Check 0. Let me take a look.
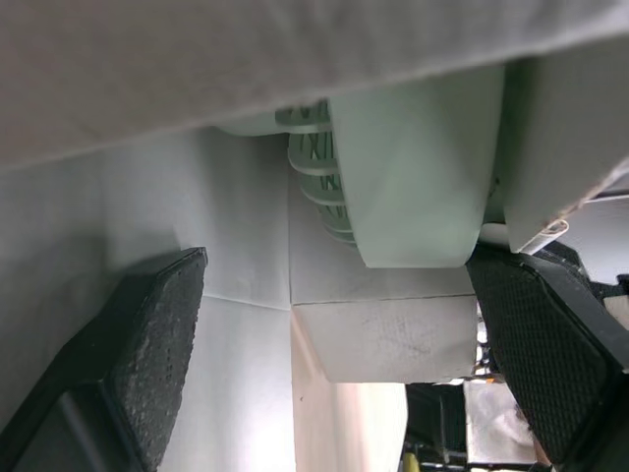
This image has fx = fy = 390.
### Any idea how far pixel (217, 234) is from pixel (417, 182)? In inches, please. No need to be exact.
Somewhere around 3 inches.

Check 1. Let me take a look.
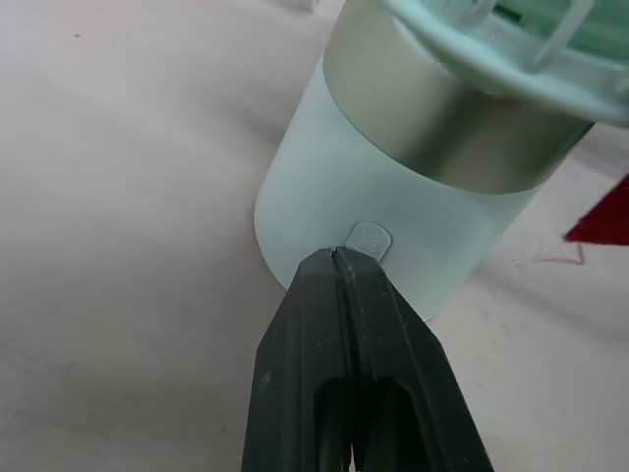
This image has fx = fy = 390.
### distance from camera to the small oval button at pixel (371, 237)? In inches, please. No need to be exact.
Somewhere near 4 inches.

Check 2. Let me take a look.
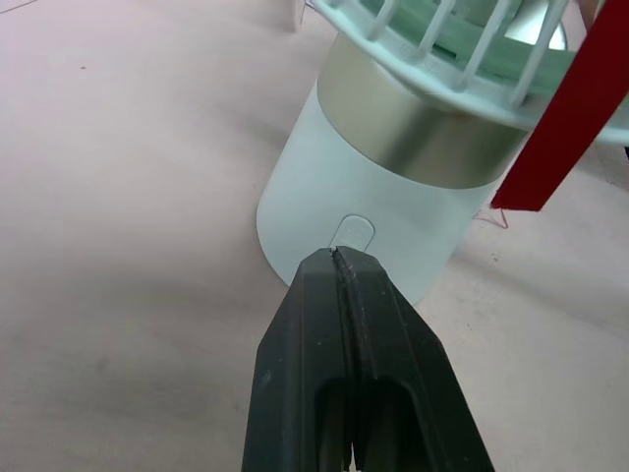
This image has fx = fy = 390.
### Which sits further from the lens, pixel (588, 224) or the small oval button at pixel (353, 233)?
Pixel (588, 224) is farther.

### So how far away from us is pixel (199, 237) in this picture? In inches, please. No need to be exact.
Roughly 6 inches.

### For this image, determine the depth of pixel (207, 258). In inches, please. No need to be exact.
It's 6 inches away.

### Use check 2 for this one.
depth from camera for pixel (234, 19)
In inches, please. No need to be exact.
Roughly 11 inches.

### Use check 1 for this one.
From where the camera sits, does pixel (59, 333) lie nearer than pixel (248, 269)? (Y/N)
Y

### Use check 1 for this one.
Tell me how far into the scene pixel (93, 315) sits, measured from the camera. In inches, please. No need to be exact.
I'd estimate 4 inches.

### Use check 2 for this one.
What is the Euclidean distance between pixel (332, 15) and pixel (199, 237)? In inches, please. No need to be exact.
Roughly 4 inches.

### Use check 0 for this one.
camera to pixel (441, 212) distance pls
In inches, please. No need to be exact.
The depth is 3 inches.

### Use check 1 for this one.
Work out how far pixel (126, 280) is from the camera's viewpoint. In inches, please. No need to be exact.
Looks like 5 inches.

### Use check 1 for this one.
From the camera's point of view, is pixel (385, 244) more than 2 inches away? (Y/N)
Y

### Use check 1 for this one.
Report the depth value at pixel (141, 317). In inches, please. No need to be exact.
About 4 inches.

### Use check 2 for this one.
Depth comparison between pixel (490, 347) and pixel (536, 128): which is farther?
The more distant is pixel (490, 347).

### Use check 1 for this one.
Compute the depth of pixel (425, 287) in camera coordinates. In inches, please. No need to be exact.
Roughly 5 inches.

